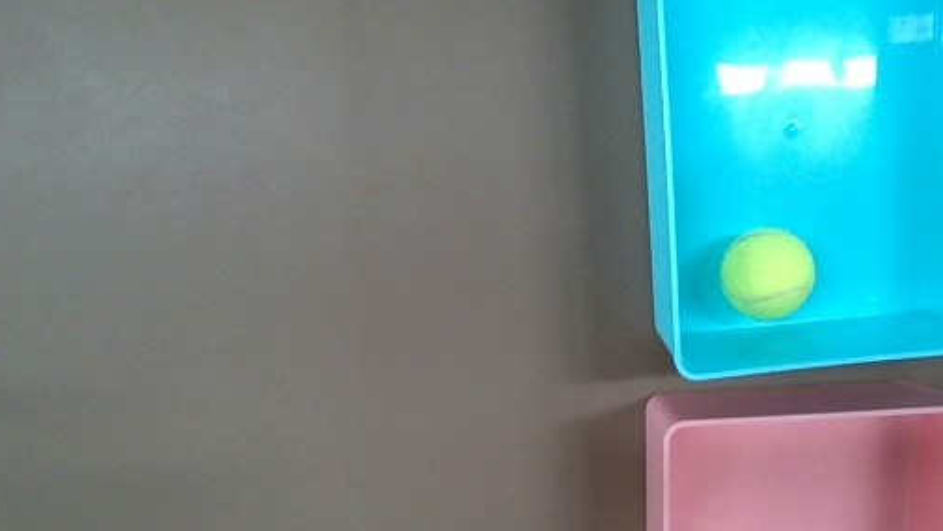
Query: What gripper opening do I need for the tennis ball?
[A] 36 mm [B] 65 mm [C] 118 mm
Result: [B] 65 mm
Query: What's the camera's distance to the blue bin?
[A] 348 mm [B] 532 mm [C] 228 mm
Result: [B] 532 mm
